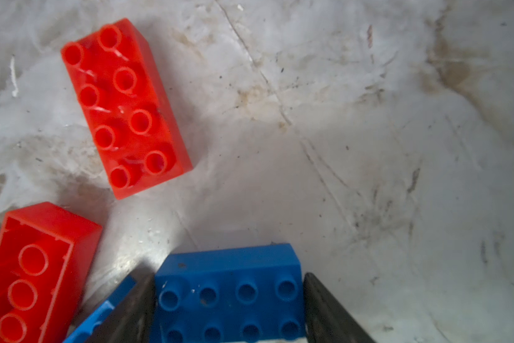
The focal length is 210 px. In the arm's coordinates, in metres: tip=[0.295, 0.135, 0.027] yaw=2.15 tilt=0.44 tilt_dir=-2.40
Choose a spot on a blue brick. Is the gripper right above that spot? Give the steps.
Blue brick: pixel (230, 294)
Where the gripper would land: (226, 285)
Error right in the image ≈ 0.002 m
Error up in the image ≈ 0.001 m
Image right, in the arm's axes = (cos(yaw), sin(yaw)) = (cos(2.15), sin(2.15)) = (-0.547, 0.837)
Image up, in the arm's axes = (-sin(yaw), cos(yaw)) = (-0.837, -0.547)
Move = error right × image right + error up × image up = 0.002 × (-0.547, 0.837) + 0.001 × (-0.837, -0.547) = (-0.002, 0.001) m
Goal = tip + move = (0.295, 0.135) + (-0.002, 0.001) = (0.293, 0.136) m
Distance to move = √((-0.002)² + 0.001²) = 0.002 m
Lined up (within 0.02 m)? 0.002 < 0.02, so yes
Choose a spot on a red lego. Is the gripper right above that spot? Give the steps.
Red lego: pixel (110, 63)
Where the gripper would land: (226, 285)
Error right in the image ≈ -0.048 m
Error up in the image ≈ 0.091 m
Image right, in the arm's axes = (cos(yaw), sin(yaw)) = (cos(2.15), sin(2.15)) = (-0.547, 0.837)
Image up, in the arm's axes = (-sin(yaw), cos(yaw)) = (-0.837, -0.547)
Move = error right × image right + error up × image up = -0.048 × (-0.547, 0.837) + 0.091 × (-0.837, -0.547) = (-0.050, -0.090) m
Goal = tip + move = (0.295, 0.135) + (-0.050, -0.090) = (0.245, 0.045) m
Distance to move = √((-0.050)² + (-0.090)²) = 0.103 m
Lined up (within 0.02 m)? 0.103 ≥ 0.02, so no
